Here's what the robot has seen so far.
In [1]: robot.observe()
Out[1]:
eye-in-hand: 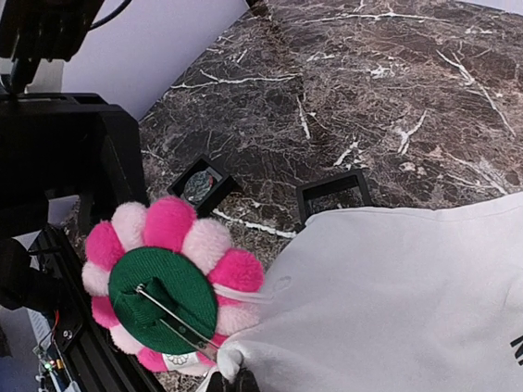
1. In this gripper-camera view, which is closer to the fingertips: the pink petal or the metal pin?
The metal pin
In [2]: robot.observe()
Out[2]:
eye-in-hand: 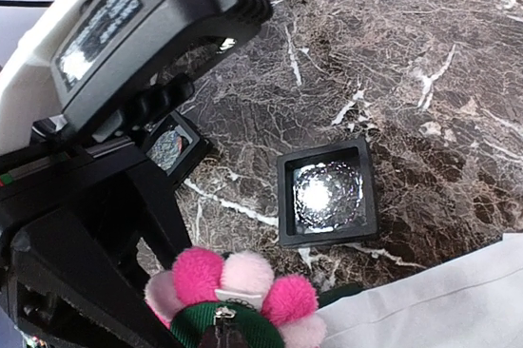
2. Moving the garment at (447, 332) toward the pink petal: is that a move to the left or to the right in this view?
Left
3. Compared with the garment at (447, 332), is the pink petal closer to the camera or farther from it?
Closer
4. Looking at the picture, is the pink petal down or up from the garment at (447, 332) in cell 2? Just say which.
Up
